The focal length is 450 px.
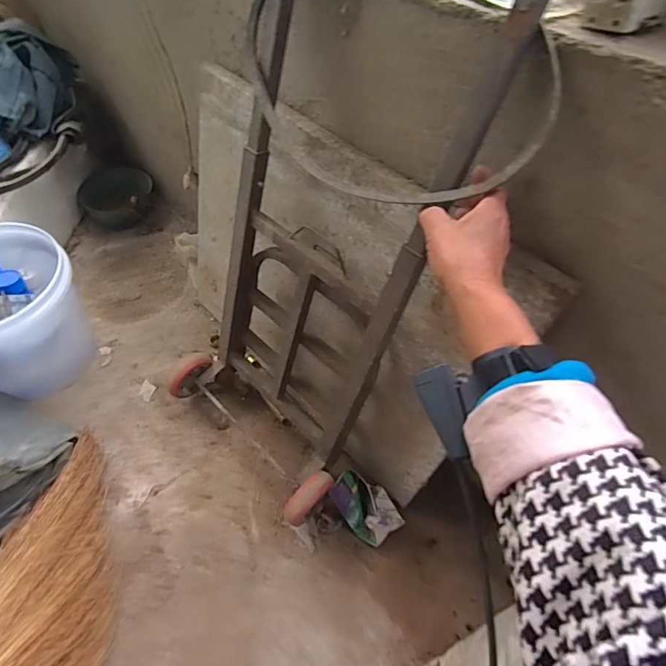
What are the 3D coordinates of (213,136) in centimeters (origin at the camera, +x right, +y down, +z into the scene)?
(-19.1, -31.4, 68.2)

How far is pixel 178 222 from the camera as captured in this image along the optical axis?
111.1cm

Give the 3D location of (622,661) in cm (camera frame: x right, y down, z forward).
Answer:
(11.6, 13.2, 19.8)

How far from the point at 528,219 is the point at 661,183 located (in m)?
0.11

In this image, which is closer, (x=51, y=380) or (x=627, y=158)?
(x=627, y=158)

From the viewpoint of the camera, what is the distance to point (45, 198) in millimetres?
943

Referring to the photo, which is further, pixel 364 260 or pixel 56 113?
pixel 56 113

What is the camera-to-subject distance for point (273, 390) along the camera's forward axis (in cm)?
74.9

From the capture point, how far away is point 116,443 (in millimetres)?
784

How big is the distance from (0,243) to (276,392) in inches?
22.11

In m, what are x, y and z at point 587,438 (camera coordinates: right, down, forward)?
(0.139, 0.057, 0.262)

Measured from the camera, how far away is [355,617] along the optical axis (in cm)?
68.5

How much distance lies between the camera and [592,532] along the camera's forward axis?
236 mm

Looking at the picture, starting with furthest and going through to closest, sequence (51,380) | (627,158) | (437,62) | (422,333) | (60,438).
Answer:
(51,380) → (60,438) → (422,333) → (437,62) → (627,158)

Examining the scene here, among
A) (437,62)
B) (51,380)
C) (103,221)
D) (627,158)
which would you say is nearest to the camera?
(627,158)

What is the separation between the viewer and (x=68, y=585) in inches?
24.37

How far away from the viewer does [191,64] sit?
2.252ft

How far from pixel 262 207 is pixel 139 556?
22.42 inches

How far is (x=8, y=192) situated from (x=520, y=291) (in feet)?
3.08

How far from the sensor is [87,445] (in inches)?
29.41

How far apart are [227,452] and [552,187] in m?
0.65

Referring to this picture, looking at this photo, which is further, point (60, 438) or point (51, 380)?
point (51, 380)

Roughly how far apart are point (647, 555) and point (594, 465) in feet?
0.15
